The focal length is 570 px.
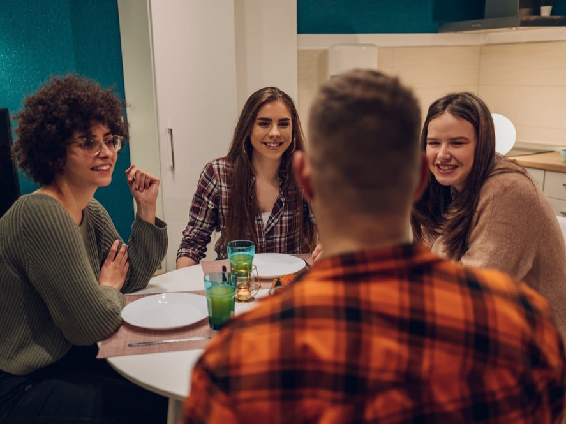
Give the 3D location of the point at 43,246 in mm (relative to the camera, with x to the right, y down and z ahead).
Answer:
(-590, 85, 1410)

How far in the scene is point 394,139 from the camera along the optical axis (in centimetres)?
65

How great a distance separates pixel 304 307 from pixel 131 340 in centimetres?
88

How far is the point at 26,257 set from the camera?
1.42m

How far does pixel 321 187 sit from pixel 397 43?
357cm

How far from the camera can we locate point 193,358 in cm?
131

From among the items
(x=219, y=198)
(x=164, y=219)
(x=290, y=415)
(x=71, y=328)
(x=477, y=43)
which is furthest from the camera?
(x=477, y=43)

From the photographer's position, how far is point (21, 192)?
3.41 meters

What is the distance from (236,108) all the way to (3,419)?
86.9 inches

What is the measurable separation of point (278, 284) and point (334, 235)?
100 centimetres

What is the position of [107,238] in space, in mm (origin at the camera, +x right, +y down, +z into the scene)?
(-561, 86, 1830)

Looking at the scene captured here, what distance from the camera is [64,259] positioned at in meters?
1.41

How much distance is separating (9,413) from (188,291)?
561mm

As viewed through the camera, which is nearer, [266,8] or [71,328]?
[71,328]

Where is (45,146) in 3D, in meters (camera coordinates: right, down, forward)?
(-0.66, -0.18, 1.59)

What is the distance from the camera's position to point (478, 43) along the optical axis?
4.23 metres

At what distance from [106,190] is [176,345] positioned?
2.68m

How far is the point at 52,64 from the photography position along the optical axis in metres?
3.46

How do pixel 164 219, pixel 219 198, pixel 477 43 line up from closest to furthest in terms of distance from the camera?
pixel 219 198
pixel 164 219
pixel 477 43

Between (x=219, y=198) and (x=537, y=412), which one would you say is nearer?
(x=537, y=412)

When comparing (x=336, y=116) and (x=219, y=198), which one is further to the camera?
(x=219, y=198)

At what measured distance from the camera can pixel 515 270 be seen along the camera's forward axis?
4.98 feet

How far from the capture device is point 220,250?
234 cm
